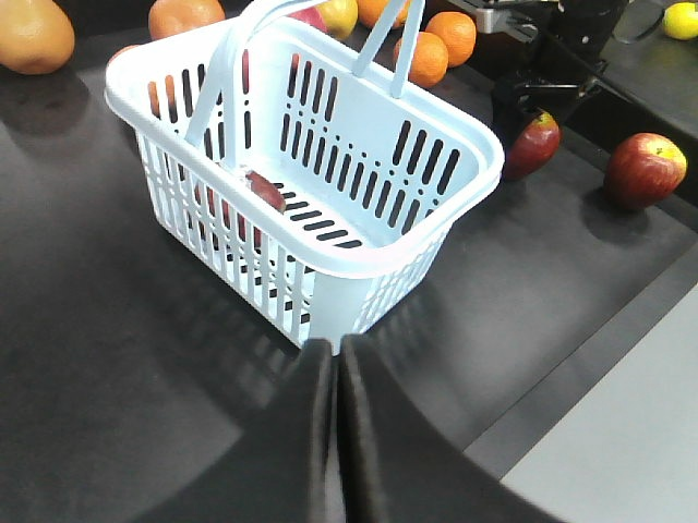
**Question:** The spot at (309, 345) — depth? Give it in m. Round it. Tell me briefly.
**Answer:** In this image, the depth of the spot at (309, 345) is roughly 0.11 m.

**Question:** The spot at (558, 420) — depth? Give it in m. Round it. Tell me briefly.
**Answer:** In this image, the depth of the spot at (558, 420) is roughly 0.39 m.

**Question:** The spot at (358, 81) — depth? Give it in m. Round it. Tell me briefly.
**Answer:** In this image, the depth of the spot at (358, 81) is roughly 0.46 m.

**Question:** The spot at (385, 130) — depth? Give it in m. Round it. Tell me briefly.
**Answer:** In this image, the depth of the spot at (385, 130) is roughly 0.47 m.

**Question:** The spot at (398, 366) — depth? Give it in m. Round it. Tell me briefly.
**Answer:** In this image, the depth of the spot at (398, 366) is roughly 0.43 m.

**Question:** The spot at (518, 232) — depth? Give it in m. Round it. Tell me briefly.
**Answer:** In this image, the depth of the spot at (518, 232) is roughly 0.56 m.

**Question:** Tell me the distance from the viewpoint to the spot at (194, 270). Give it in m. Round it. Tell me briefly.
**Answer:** The depth of the spot at (194, 270) is 0.47 m.

